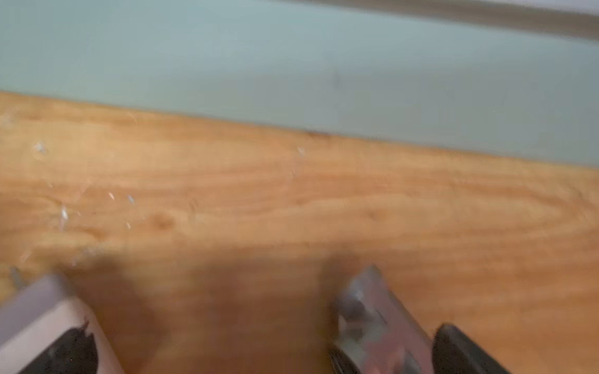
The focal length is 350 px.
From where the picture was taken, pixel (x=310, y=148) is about 0.202 meters away.
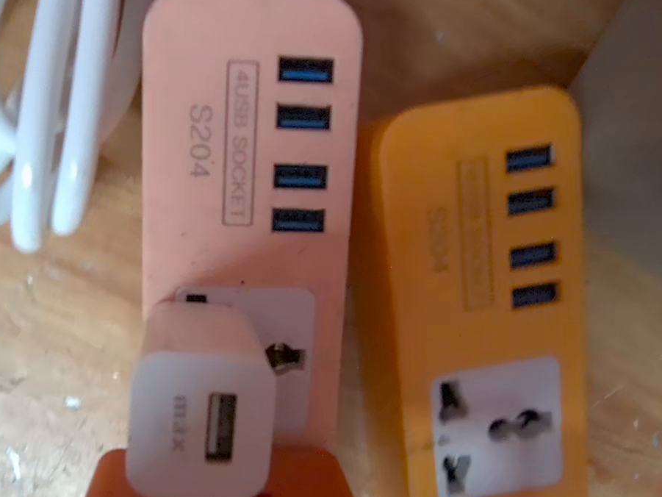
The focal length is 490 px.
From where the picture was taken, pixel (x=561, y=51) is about 0.165 meters away.
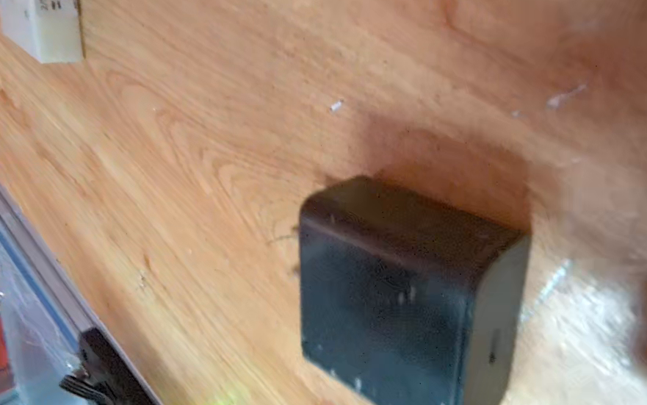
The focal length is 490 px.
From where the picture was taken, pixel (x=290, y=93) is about 0.155 meters away.
